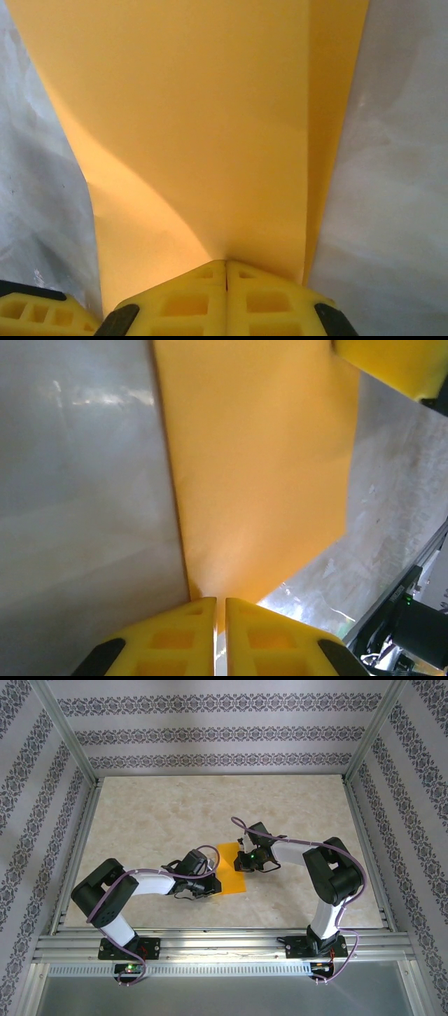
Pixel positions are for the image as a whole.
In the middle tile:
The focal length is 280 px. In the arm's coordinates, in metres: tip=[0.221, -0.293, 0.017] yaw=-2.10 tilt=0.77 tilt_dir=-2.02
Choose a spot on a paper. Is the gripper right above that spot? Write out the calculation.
Paper: pixel (260, 466)
Going straight down, the gripper lands at: (212, 604)
Offset right in the picture: about 0.020 m
Offset up in the picture: about 0.045 m
Picture right, in the arm's axes = (cos(yaw), sin(yaw)) = (cos(-2.10), sin(-2.10)) = (-0.505, -0.863)
Picture up, in the arm's axes = (-sin(yaw), cos(yaw)) = (0.863, -0.505)
Move = offset right * picture right + offset up * picture up = 0.020 * (-0.505, -0.863) + 0.045 * (0.863, -0.505) = (0.029, -0.040) m
Goal = tip + move = (0.221, -0.293) + (0.029, -0.040) = (0.250, -0.333) m
Length of the move = sqrt(0.029^2 + (-0.040)^2) = 0.049 m
Lined up (within 0.02 m)? 0.049 >= 0.02, so no
